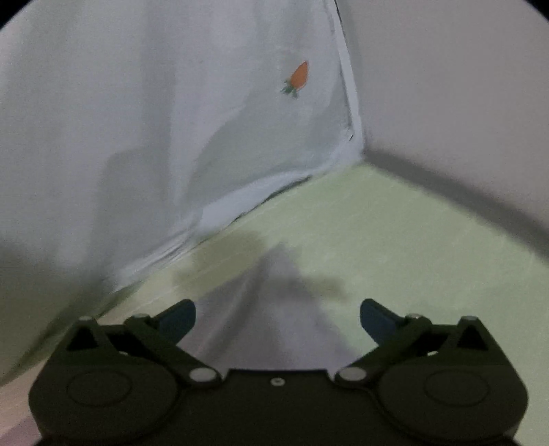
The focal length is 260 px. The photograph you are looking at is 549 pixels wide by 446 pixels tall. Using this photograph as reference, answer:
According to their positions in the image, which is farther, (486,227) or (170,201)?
(170,201)

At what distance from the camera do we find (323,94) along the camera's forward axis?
13.78 inches

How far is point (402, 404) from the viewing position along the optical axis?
4.1cm

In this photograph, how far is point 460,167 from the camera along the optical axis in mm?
288

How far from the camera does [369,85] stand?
0.354 m

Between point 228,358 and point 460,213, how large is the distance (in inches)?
12.49

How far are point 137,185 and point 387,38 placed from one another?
1.360 feet

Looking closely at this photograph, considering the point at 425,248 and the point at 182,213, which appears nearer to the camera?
the point at 425,248

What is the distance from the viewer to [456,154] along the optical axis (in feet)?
0.929

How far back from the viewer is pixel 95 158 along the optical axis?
233 millimetres

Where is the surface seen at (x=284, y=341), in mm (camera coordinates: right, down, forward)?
(5, 91, 216)

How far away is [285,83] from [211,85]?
107mm

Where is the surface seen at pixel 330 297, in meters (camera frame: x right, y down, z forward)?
(0.050, 0.055, 0.237)

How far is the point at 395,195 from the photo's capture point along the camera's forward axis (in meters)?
0.322

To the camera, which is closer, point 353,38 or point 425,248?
point 425,248

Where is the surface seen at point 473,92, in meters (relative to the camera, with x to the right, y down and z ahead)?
(0.245, -0.186, 0.206)

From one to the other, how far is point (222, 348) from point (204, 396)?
0.193 m

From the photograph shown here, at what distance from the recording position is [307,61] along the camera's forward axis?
311 millimetres

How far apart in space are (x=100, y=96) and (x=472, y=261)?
18.07 inches

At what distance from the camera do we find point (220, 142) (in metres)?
0.311

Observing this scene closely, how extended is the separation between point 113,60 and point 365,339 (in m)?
0.404
